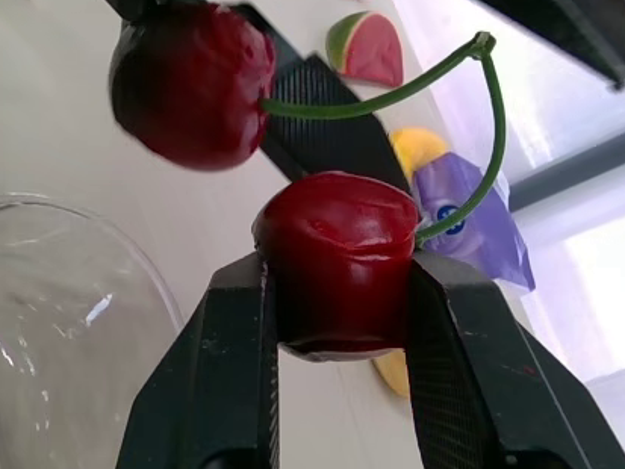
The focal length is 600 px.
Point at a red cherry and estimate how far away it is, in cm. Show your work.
Pixel: (192, 74)
Opposite edges: (178, 163), (203, 3)
Size in the image = √((203 - 178)² + (163 - 3)²) = 162 px
Real size ≈ 2.8 cm
Distance = focal length × real size / size in the image = 600 × 2.8 / 162 = 10.4 cm
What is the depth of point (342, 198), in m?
0.088
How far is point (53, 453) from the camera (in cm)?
20.4
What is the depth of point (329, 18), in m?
0.585
